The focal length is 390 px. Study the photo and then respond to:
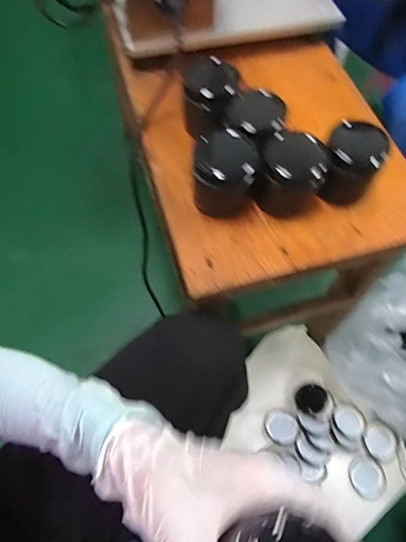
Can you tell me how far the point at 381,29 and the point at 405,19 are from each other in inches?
2.09

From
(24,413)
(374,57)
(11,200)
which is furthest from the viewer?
(11,200)

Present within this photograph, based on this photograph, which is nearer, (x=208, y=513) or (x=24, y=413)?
(x=208, y=513)

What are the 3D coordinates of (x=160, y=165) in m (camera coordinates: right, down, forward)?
(-0.048, -0.121, 0.449)

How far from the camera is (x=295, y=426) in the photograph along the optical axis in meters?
0.73

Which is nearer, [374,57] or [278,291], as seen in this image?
[278,291]

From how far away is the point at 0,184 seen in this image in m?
1.22

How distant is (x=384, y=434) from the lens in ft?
2.39

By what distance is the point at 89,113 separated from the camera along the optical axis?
1213mm

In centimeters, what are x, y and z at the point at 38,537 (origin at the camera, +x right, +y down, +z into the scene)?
(-15.1, 24.6, 36.5)

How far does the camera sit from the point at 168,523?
0.20 m

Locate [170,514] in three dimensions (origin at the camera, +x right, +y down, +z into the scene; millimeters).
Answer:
(-16, 125, 199)

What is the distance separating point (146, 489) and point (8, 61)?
4.416 ft

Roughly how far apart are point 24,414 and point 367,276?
47.8 centimetres

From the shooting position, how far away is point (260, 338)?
75.1 cm

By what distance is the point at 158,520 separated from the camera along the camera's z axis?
0.654 ft

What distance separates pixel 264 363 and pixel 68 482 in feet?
1.45

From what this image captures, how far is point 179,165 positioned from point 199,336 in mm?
200

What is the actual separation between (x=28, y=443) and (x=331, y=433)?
23.91 inches

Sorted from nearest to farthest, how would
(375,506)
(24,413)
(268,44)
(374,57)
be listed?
1. (24,413)
2. (268,44)
3. (375,506)
4. (374,57)

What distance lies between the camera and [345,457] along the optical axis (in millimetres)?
713

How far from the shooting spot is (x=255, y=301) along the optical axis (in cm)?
55.6
